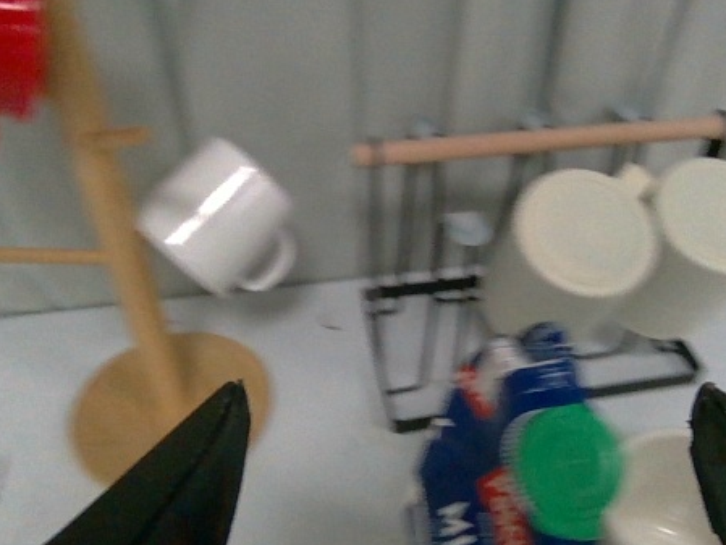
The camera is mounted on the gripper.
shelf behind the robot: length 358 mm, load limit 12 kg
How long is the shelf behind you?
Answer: 358 mm
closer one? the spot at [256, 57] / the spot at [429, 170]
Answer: spot at [256, 57]
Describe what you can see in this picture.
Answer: A white mug hangs from a wooden stand beside a black wire rack holding white cups, with a blue carton with a green cap and another white item in front, all on a pale surface.
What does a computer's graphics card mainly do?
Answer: It renders the images and video that are shown on the screen.
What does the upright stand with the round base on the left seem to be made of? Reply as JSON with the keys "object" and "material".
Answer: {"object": "upright stand with round base", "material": "wood"}
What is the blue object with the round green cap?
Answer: It looks like a milk carton.
